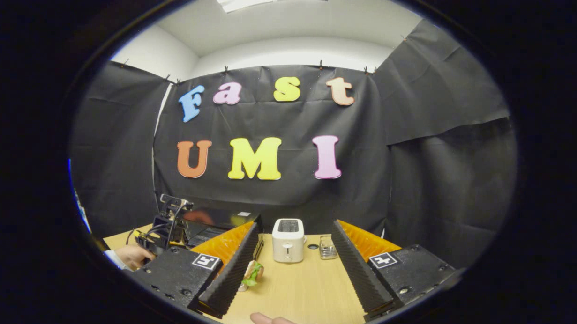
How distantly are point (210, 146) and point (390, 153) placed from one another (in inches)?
48.26

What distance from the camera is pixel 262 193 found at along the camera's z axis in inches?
36.21

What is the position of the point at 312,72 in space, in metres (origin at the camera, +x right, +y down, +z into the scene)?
(0.183, -0.789, 0.967)

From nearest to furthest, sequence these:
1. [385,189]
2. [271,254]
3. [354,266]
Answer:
[354,266] → [271,254] → [385,189]

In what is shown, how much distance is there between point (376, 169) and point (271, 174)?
0.672m

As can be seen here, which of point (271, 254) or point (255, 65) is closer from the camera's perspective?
point (271, 254)

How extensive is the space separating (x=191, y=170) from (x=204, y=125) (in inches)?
15.39

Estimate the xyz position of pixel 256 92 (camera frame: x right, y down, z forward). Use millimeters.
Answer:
(-236, -578, 981)

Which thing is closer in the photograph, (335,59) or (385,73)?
(385,73)

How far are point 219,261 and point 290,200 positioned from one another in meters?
0.858

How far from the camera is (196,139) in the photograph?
95.3 cm

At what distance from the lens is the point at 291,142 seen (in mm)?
936

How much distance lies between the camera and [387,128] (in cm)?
81.6

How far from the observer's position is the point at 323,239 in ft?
2.053

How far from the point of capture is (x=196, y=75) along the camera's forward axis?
1.040 m

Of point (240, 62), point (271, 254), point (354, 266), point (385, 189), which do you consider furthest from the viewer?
point (240, 62)

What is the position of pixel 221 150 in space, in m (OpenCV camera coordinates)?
(-0.460, -0.088, 0.965)

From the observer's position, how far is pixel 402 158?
680mm

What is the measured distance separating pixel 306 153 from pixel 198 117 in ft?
2.868

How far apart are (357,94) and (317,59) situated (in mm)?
534

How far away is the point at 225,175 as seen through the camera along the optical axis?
94.7 centimetres

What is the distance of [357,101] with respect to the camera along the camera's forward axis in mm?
894
